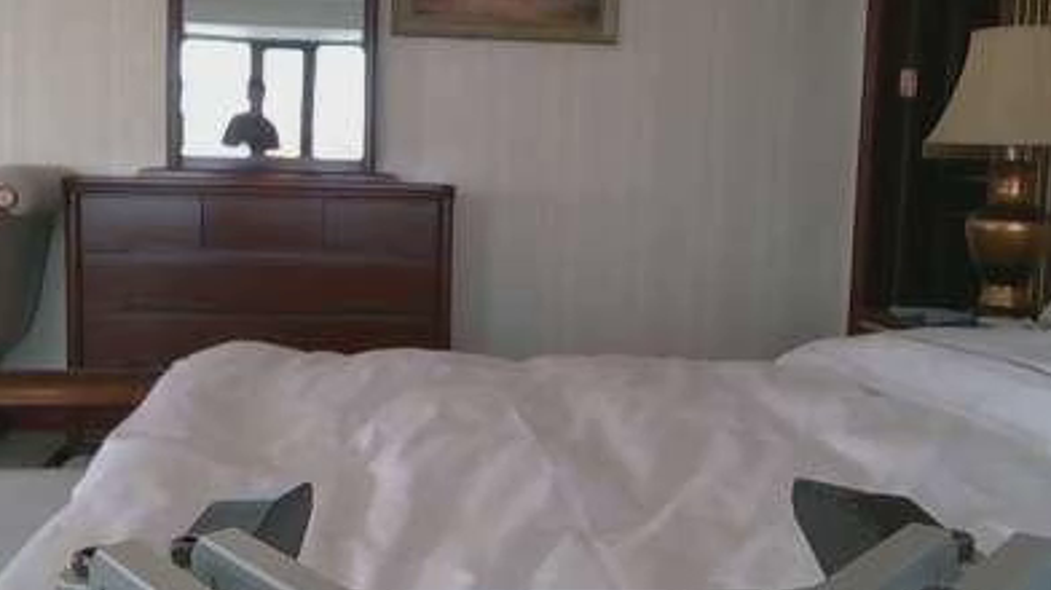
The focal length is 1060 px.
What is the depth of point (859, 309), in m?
3.911
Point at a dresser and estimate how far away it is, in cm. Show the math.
Pixel: (191, 261)
Endpoints: (69, 271), (450, 264)
Span in pixels = sqrt((450 - 69)^2 + (271 - 264)^2) = 381 px
Real span ≈ 113.0 cm
Depth = focal length * real span / span in pixels = 1060 * 113.0 / 381 = 314.4 cm
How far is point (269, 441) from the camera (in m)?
1.261
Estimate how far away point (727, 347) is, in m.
3.970
